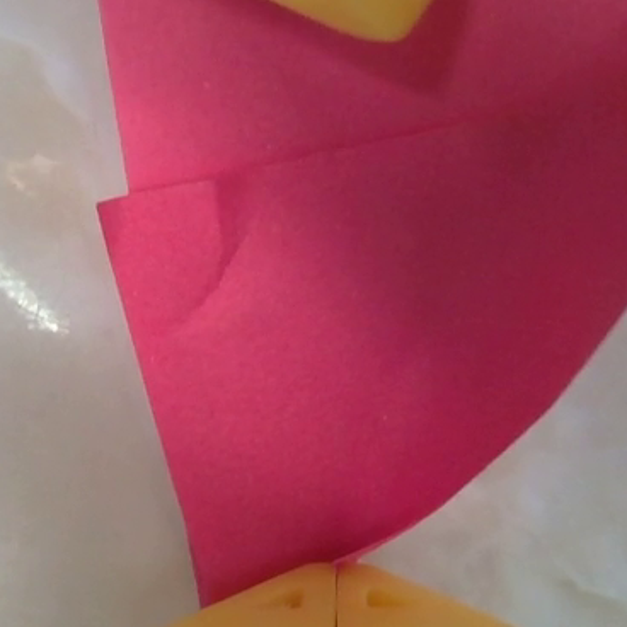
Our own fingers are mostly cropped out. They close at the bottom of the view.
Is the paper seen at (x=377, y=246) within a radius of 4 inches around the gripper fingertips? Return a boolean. true
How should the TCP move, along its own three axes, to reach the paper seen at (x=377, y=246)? 0.2 inches right, 1.7 inches up, 1.0 inches forward
